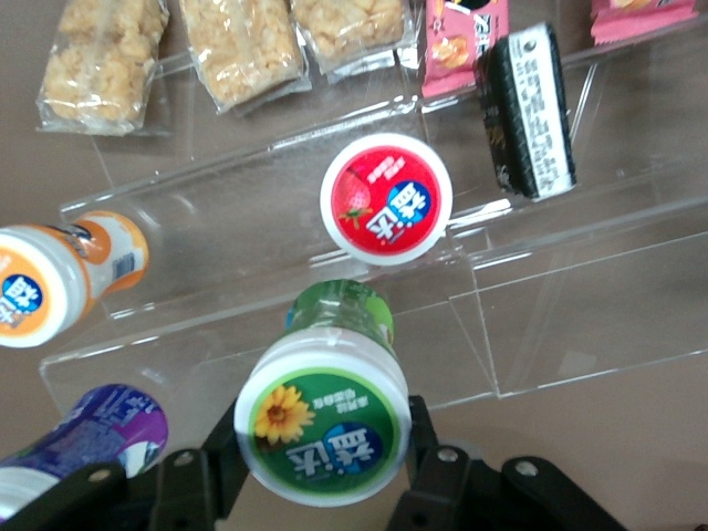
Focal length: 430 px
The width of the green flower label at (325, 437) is 2 in.
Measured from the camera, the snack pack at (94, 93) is 11 in away.
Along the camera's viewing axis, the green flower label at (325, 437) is 5 in out.
